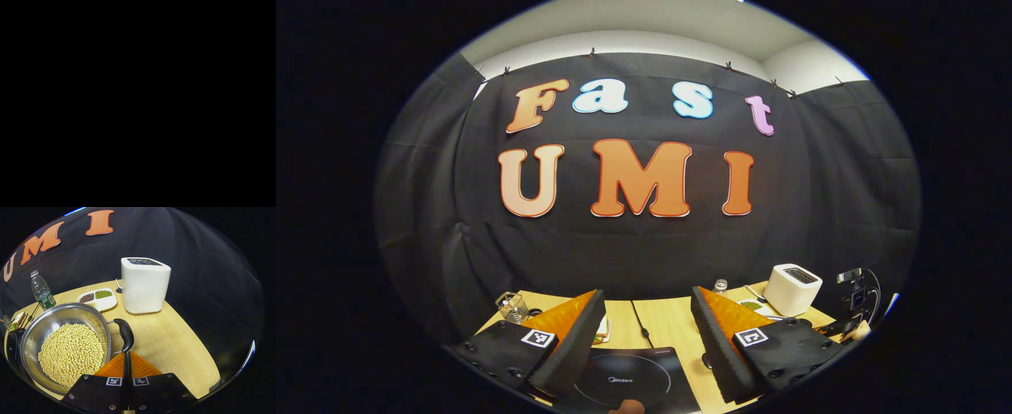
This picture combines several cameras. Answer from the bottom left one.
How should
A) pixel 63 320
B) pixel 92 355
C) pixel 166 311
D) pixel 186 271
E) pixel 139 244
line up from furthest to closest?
pixel 186 271 → pixel 139 244 → pixel 166 311 → pixel 63 320 → pixel 92 355

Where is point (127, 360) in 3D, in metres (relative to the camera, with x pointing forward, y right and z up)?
(0.108, -0.011, -0.078)

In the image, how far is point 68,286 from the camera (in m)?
0.457

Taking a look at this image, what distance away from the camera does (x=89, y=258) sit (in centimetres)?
40.6

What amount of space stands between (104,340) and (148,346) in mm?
103

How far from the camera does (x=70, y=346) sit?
168 mm

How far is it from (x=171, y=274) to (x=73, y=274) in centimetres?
70.4

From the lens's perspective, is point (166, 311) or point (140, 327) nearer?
point (140, 327)

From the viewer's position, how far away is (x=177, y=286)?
2.171ft

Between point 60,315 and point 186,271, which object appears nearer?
point 60,315

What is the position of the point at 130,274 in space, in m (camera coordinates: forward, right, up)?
(0.194, -0.015, 0.092)

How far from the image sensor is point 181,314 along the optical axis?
74.6 centimetres

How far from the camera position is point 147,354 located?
18.3 cm

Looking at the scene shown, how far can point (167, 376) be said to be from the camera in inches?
2.52

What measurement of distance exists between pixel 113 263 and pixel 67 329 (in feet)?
1.667

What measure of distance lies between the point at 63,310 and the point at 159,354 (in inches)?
11.51

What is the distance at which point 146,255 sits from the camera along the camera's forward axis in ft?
1.720

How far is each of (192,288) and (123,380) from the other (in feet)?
2.333

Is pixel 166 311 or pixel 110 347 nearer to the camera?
pixel 110 347

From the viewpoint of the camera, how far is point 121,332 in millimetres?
151

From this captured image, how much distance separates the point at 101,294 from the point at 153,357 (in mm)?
325

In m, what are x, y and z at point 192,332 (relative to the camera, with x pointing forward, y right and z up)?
(0.232, 0.167, -0.073)

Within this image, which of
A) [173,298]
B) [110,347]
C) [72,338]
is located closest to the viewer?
[110,347]
